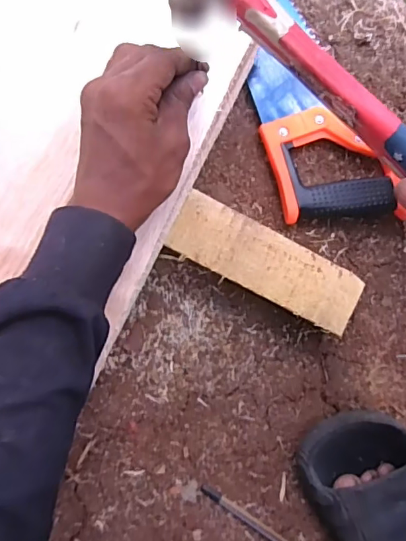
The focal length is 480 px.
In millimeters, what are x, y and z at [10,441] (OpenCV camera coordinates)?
(-94, 84, 258)

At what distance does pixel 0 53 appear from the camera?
0.36 meters

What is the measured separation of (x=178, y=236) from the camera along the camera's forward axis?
420 millimetres

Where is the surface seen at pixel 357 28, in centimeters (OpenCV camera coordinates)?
(16.1, -25.3, 46.7)

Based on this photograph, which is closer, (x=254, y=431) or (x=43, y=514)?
(x=43, y=514)

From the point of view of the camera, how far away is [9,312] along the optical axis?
27.2 cm

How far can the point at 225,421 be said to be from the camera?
18.20 inches

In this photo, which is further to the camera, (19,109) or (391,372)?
(391,372)

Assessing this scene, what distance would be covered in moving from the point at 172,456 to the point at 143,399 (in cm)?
5.7

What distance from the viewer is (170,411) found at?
46.0cm

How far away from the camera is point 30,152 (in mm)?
362

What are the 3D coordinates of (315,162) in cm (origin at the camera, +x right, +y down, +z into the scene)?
(11.3, -10.9, 46.7)

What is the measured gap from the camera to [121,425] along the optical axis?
45.8cm

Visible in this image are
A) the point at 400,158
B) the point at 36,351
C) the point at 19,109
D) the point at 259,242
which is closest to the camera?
the point at 400,158

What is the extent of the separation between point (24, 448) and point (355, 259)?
33.1 centimetres

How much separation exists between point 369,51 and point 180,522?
491mm

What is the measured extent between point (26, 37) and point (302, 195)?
0.26 m

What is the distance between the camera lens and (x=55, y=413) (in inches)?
10.93

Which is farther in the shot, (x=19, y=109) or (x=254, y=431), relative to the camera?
(x=254, y=431)

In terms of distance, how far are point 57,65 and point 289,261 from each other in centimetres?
24.9

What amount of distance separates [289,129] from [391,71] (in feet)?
0.44

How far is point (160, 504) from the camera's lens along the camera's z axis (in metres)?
0.46

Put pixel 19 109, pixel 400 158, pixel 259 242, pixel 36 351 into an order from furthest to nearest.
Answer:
pixel 259 242
pixel 19 109
pixel 36 351
pixel 400 158
